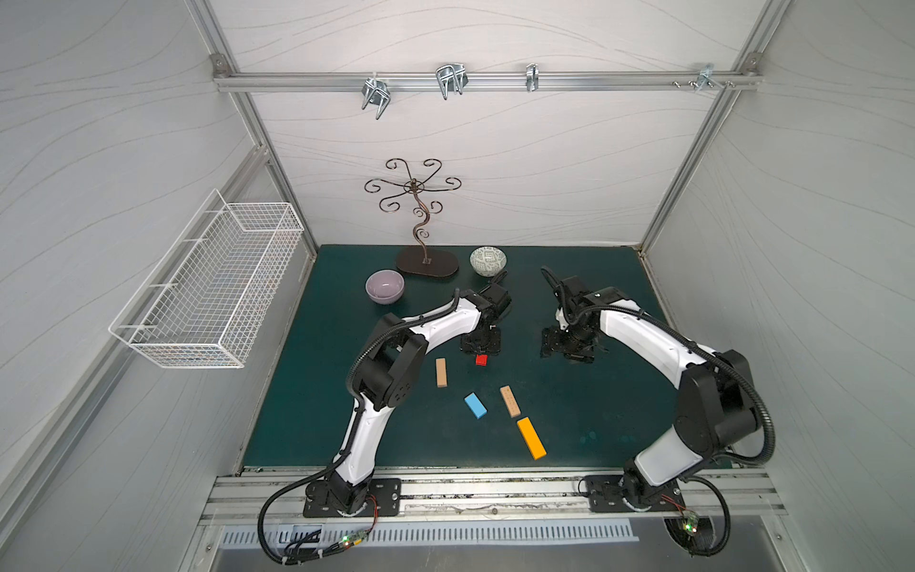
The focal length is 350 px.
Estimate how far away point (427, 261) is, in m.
1.180
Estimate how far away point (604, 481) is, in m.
0.774
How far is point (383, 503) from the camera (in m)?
0.741
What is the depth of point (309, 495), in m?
0.747
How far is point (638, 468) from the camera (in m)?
0.655
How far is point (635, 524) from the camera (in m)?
0.723
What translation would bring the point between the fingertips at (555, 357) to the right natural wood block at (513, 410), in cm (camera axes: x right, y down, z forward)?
-10.8, 12.9, -1.5
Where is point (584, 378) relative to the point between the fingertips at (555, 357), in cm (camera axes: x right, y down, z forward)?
8.4, 6.3, 3.4
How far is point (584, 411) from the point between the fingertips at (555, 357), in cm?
15.6
